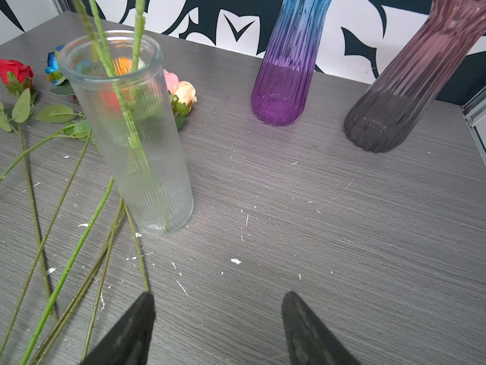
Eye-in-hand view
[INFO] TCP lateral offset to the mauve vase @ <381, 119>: right 26.8 centimeters
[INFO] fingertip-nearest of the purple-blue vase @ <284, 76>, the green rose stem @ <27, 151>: the purple-blue vase
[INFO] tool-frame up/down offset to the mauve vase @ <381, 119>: up 2.7 centimeters
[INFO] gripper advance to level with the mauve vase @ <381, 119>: 27.9 centimeters
